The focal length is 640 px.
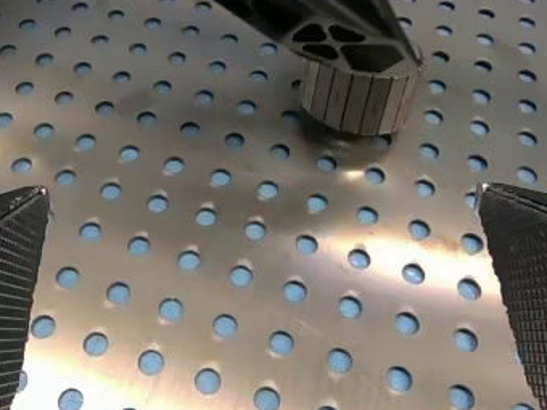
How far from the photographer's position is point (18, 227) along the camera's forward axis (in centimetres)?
8.6

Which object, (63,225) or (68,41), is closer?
(63,225)

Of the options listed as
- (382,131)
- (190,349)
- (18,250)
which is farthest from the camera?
(382,131)

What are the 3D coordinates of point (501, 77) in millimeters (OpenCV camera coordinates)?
(88, -50, 255)

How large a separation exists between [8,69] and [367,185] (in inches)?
5.41

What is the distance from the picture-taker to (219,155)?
0.708 ft

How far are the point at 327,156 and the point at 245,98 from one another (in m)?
0.037

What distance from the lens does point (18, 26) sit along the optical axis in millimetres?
239

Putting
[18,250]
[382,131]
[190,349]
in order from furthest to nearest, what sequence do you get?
[382,131]
[190,349]
[18,250]

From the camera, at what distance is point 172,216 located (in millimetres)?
200

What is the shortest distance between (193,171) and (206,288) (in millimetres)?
43

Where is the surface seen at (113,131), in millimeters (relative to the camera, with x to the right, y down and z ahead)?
(-56, -26, 216)

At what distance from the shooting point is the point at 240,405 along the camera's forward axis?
0.569 ft

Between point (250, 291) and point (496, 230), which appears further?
point (250, 291)

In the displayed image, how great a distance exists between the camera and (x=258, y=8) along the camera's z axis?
179mm

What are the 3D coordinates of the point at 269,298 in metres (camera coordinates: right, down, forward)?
(-0.002, 0.027, 0.190)

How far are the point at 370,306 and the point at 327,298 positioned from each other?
0.041ft

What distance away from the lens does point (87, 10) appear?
249 millimetres

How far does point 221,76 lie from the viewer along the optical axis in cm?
23.6

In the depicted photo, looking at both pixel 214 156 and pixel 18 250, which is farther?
pixel 214 156

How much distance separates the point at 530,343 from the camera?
0.315ft

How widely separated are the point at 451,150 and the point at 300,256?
71 millimetres
